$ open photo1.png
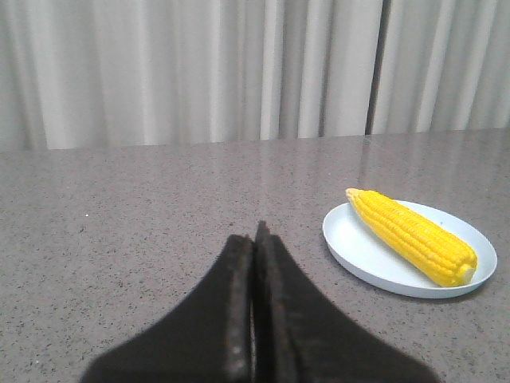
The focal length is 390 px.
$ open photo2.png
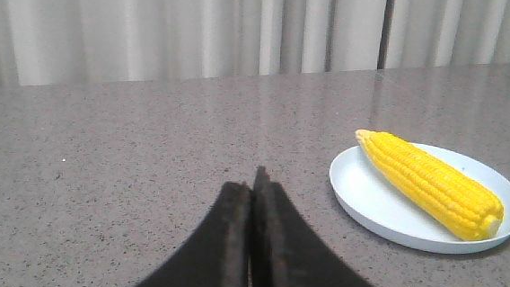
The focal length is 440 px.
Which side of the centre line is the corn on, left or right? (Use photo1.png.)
Right
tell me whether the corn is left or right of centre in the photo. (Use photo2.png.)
Right
